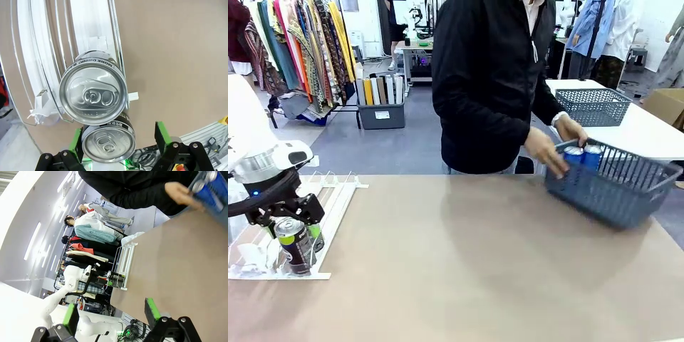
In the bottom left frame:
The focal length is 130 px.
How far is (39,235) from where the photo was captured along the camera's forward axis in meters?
3.41

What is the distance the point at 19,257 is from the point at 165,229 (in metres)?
3.38

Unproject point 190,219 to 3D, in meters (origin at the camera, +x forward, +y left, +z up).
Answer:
(0.517, -0.362, 0.185)

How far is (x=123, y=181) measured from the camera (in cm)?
58.3

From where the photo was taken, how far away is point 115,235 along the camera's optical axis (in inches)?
89.74

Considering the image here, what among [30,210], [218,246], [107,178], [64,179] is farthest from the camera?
[64,179]

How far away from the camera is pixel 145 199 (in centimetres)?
58.4

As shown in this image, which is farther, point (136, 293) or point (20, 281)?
point (20, 281)

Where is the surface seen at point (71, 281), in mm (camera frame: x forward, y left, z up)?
(815, 281, -144)

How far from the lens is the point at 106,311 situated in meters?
3.25

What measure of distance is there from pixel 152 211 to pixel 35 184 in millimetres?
2896

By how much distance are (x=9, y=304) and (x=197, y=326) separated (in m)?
1.66

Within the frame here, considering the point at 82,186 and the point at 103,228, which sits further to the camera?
the point at 82,186

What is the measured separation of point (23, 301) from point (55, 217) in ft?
11.81

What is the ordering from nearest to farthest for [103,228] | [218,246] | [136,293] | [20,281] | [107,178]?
[218,246] → [107,178] → [136,293] → [103,228] → [20,281]

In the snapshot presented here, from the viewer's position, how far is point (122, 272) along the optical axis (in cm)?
107.3

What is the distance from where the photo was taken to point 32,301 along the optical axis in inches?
50.79

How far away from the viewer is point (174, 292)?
0.51 metres

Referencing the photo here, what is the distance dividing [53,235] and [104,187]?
4.35m

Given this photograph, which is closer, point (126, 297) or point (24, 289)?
point (126, 297)

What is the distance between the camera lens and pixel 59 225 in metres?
4.66

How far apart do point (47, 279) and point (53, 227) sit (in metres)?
2.08

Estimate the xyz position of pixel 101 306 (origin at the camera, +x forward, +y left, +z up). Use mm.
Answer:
(3394, 356, -1301)
